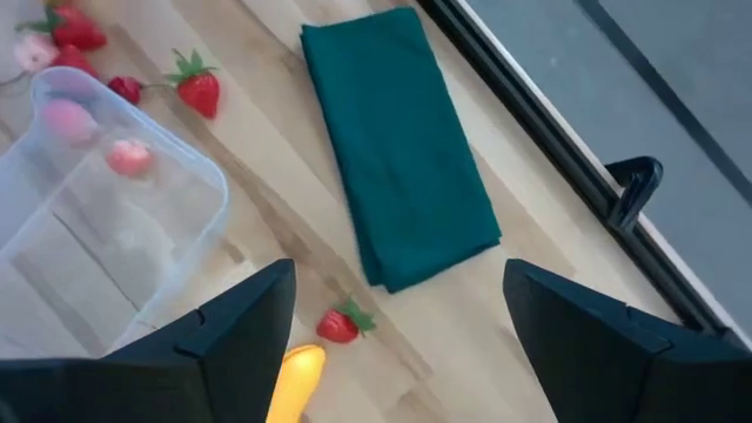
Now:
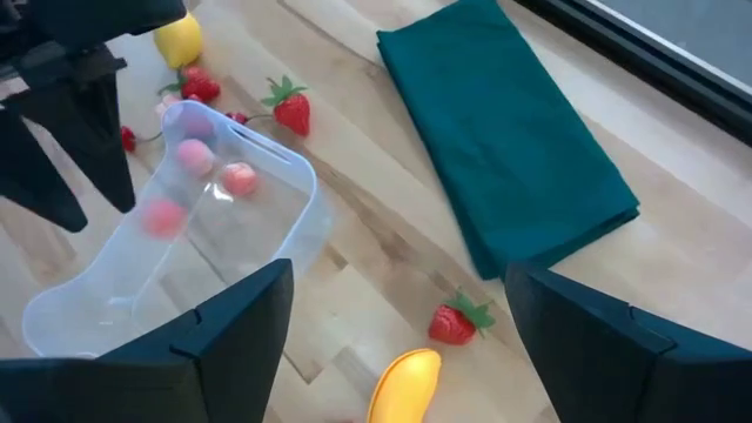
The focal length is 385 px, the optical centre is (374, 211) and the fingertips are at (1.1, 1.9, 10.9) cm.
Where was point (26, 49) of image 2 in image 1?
out of view
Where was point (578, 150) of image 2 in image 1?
[465, 183]
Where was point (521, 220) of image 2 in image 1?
[410, 238]
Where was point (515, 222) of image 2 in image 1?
[405, 239]
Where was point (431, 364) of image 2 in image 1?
[317, 359]
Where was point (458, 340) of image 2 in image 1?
[343, 339]
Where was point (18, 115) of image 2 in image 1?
out of view
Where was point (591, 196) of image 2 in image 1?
[469, 225]
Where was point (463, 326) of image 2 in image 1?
[348, 328]
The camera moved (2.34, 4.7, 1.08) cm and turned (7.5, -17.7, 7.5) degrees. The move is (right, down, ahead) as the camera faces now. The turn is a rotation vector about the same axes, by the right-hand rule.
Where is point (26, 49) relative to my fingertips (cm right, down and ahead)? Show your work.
Match in image 1: out of view, so can't triangulate
Depth by eye ~ 16.5 cm
Right of the camera ~ -15.1 cm
Down from the camera ~ -7.0 cm
Offset = (right, down, depth) - fingertips = (-15.1, -7.0, 16.5) - (1.1, 1.9, 10.9) = (-16.2, -8.9, 5.6) cm
Between the fingers? no
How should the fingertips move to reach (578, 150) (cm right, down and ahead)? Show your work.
Match in image 1: (465, 183)
Lens distortion: small
Corrected for the turn = (465, 183) rotated by (-7.5, 17.7, -7.5) degrees = (603, 212)
Parallax in y = 212 - 150 = 62 px
Pixels from centre = 212 - 211 = 1 px
Depth = (focal length * move down - pixels from centre * move ahead) / parallax = (385 * 4.7 - 1 * 1.08) / 62 = (1809.5 - 1.08) / 62 = 1808.42 / 62 = 29.2 cm
Right of the camera = (x - centre x) * depth / focal length = (578 - 374) * 29.2 / 385 = 15.5 cm
Down from the camera = (y - centre y) * depth / focal length = (150 - 211) * 29.2 / 385 = -4.6 cm
Offset = (right, down, depth) - fingertips = (15.5, -4.6, 29.2) - (1.1, 1.9, 10.9) = (14.4, -6.5, 18.3) cm
Between the fingers? no
